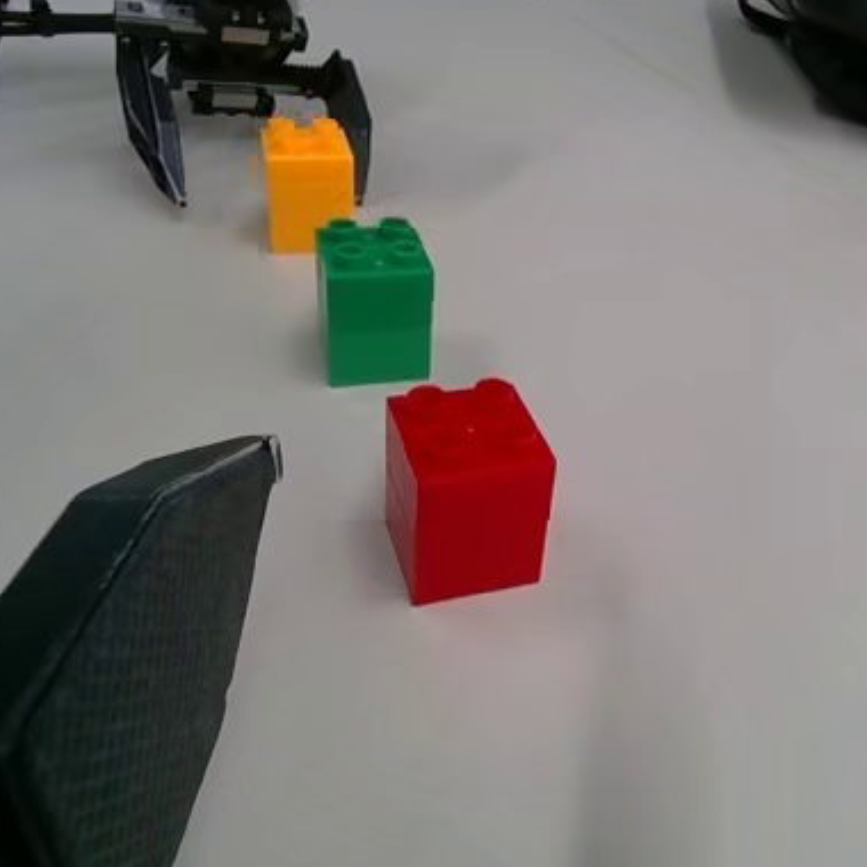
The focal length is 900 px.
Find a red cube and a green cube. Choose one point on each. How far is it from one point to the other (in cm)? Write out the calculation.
Red cube: pixel (471, 462), depth ≈ 19.6 cm
Green cube: pixel (375, 272), depth ≈ 26.2 cm
Gap across the image ≈ 6.1 cm
Depth gap = 26.2 - 19.6 = 6.6 cm
Total distance = √(gap across the image² + depth gap²) = √(6.1² + 6.6²) = 9.0 cm
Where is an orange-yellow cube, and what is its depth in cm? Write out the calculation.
Position in the image: (309, 158)
Opposite edges: (305, 124), (313, 252)
Span in the image = √((313 - 305)² + (252 - 124)²) = 128 px
True span ≈ 4.6 cm
Depth = focal length · true span / span in the image = 900 · 4.6 / 128 = 32.3 cm
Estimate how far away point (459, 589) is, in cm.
21.0
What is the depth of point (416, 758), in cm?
17.6
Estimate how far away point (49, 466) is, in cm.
23.1
